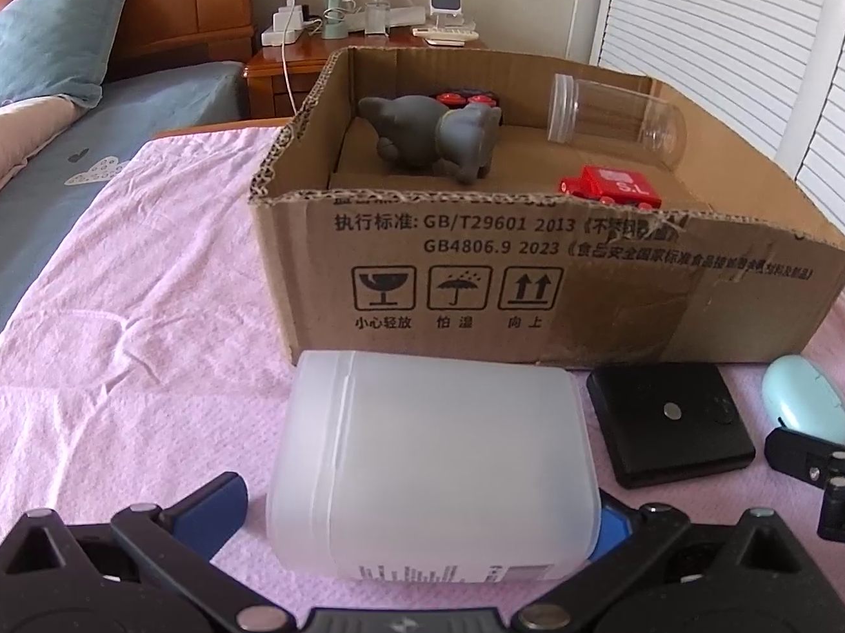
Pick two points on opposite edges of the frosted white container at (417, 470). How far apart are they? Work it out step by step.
Physical size ≈ 5.9 cm
Edge pixels: (427, 581), (445, 360)
Size in pixels = √((445 − 427)² + (581 − 360)²) = 222 px
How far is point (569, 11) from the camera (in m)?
0.936
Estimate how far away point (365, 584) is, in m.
0.132
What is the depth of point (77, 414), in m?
0.166
